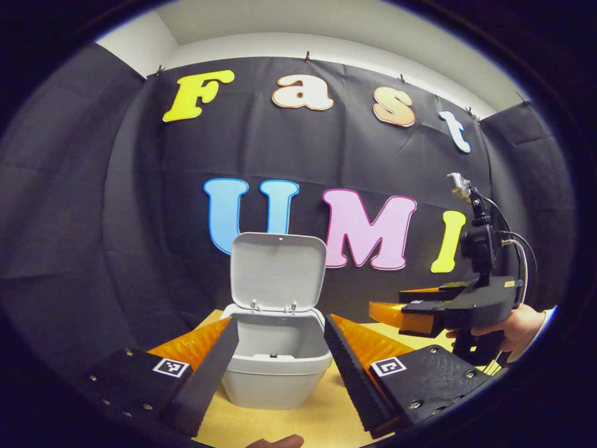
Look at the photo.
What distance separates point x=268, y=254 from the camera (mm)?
About 384 mm from the camera.
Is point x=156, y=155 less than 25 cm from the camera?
no
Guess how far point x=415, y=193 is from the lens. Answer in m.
That's 0.66 m.
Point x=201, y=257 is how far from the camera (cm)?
Point x=201, y=257 sits about 70 cm away.
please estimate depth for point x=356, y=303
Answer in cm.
Somewhere near 73 cm.
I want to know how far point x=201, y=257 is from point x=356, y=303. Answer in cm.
Best guess: 65 cm.
